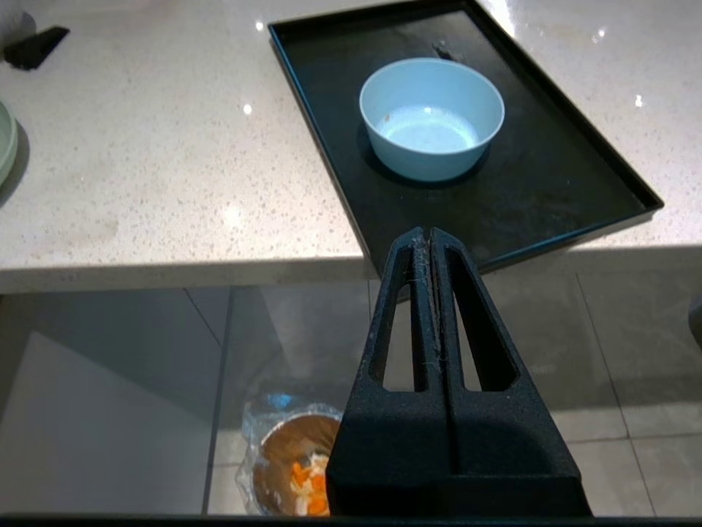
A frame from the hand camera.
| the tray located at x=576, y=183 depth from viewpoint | 413 mm |
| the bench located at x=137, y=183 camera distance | 429 mm |
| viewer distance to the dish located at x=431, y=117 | 448 mm |
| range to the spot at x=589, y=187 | 409 mm |
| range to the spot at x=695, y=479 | 1022 mm |
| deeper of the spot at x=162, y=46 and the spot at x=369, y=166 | the spot at x=162, y=46 |
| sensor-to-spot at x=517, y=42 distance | 544 mm |
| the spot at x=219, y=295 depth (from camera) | 1107 mm |
